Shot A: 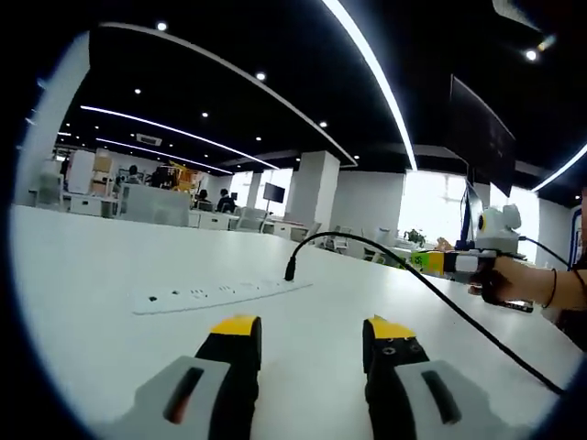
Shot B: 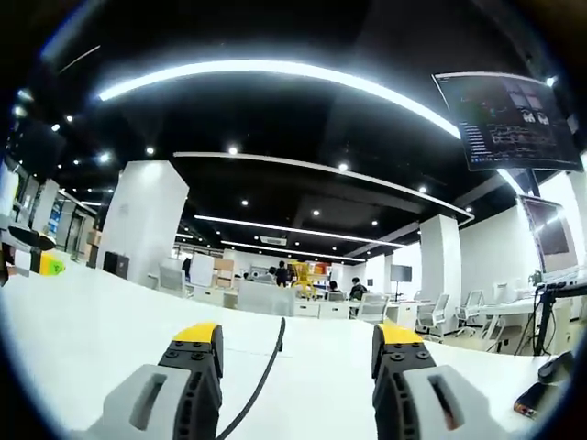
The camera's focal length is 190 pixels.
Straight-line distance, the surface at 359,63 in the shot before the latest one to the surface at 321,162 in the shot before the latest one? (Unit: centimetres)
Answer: 261.2 cm
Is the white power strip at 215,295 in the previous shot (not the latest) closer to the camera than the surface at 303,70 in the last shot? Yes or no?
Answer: Yes
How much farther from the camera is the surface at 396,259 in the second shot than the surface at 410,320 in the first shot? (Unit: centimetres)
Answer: 526.9 cm
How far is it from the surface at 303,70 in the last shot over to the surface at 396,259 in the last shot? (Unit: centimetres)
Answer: 574.3 cm
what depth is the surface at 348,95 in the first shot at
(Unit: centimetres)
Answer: 247.8 cm
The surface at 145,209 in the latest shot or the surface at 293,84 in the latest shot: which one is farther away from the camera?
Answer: The surface at 145,209 in the latest shot
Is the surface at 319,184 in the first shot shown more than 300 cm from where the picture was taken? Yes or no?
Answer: Yes
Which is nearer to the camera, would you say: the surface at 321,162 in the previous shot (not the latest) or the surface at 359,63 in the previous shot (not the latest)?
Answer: The surface at 359,63 in the previous shot (not the latest)
